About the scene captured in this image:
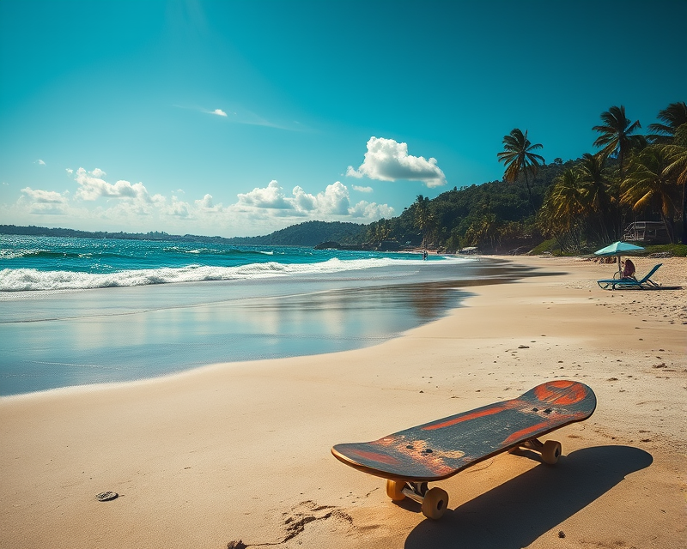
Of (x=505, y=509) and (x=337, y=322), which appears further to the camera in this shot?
(x=337, y=322)

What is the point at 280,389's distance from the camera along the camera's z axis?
5.50 m

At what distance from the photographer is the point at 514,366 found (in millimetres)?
6148

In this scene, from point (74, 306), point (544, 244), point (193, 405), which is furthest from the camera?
point (544, 244)

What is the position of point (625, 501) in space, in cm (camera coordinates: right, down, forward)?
(177, 142, 289)

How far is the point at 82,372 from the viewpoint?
6.46 meters

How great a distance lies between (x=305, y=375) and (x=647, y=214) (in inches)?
2168

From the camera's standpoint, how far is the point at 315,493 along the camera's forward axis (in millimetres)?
3105

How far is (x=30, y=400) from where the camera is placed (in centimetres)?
524

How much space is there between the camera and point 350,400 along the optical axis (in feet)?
16.4

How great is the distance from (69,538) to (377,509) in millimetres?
1832

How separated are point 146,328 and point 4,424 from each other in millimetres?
5729

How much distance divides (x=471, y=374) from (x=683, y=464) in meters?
2.75

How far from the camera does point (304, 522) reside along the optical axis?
276 centimetres

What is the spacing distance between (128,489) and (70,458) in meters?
0.89

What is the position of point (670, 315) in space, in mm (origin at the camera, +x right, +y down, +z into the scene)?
(6861, 857, 9680)

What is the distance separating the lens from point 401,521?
275 centimetres

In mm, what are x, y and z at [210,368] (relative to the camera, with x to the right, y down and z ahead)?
(-1916, 1358, 6656)

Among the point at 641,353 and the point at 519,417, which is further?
the point at 641,353

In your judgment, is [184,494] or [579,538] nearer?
[579,538]

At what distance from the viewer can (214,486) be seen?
322cm

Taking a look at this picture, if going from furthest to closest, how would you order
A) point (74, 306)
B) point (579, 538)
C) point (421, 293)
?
point (421, 293) > point (74, 306) > point (579, 538)

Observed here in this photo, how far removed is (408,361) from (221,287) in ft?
56.6
